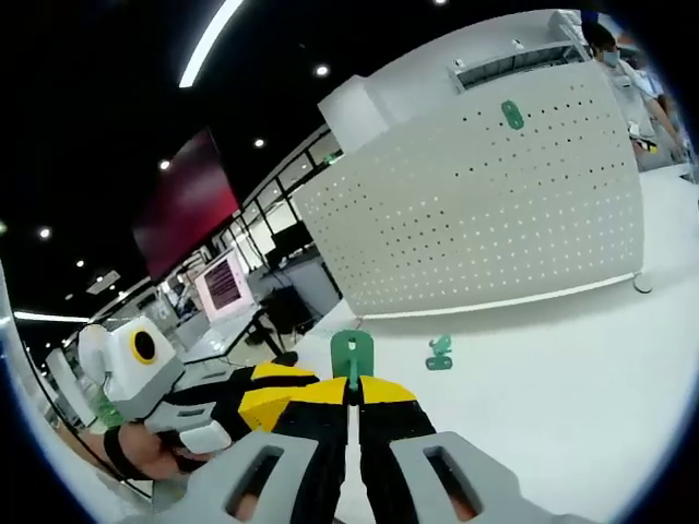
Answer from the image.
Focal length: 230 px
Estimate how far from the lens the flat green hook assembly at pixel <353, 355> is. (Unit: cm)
12.9
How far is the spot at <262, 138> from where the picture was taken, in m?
3.242
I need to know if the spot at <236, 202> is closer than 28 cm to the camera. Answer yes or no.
no
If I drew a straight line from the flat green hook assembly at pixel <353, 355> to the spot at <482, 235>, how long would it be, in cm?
32.2
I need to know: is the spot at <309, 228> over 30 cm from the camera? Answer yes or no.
yes
